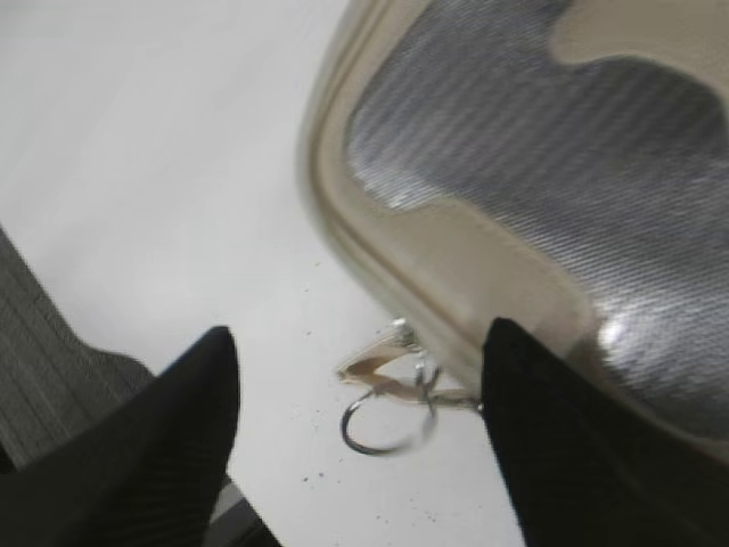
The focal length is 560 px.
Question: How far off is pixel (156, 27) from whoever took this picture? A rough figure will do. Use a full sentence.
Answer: Relative to the camera, pixel (156, 27) sits at a depth of 14 inches.

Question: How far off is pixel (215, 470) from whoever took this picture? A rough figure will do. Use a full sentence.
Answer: Relative to the camera, pixel (215, 470) sits at a depth of 4 inches.

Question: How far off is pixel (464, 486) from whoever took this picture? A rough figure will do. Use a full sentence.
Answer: Relative to the camera, pixel (464, 486) sits at a depth of 9 inches.

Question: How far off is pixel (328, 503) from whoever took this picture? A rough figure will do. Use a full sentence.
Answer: Relative to the camera, pixel (328, 503) sits at a depth of 10 inches.

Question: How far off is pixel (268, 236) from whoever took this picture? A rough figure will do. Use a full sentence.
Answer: Relative to the camera, pixel (268, 236) sits at a depth of 11 inches.

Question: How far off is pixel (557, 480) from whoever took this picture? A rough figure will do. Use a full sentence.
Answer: Relative to the camera, pixel (557, 480) sits at a depth of 3 inches.

